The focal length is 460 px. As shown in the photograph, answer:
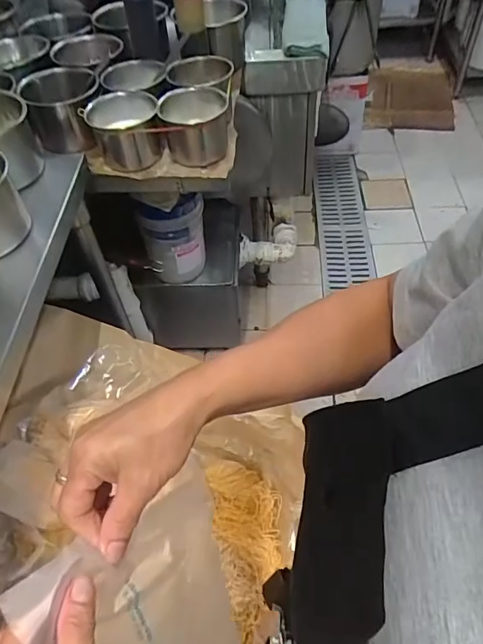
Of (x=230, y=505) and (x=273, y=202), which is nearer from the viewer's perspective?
(x=230, y=505)

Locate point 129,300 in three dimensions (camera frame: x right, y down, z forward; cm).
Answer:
(-30.1, -5.9, 122.5)

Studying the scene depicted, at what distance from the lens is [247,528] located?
63.6 cm

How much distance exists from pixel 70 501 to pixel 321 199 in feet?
5.995

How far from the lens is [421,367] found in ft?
0.715

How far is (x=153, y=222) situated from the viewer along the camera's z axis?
40.08 inches

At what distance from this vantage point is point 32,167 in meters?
0.727

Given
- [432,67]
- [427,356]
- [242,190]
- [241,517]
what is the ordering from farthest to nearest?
[432,67], [242,190], [241,517], [427,356]

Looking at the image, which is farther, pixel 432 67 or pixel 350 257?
pixel 432 67

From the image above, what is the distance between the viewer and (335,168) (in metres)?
2.075

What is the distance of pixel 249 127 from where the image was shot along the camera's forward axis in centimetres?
113.2

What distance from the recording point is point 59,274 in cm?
108.5

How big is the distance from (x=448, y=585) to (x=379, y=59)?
215.3 cm

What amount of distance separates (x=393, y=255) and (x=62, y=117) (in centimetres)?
131.0

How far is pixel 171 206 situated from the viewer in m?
0.990

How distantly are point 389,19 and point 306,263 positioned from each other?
3.678 ft

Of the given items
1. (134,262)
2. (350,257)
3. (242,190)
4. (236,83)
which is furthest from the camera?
(350,257)

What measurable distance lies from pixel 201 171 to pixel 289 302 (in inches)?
38.01

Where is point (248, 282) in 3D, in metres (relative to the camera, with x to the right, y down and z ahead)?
(0.026, -0.143, 1.673)

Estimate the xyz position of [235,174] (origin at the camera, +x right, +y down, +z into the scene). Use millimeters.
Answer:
(-18, -402, 1245)

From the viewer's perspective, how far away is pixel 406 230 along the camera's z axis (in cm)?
172.1

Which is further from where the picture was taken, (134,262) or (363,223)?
(363,223)

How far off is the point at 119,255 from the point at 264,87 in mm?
509
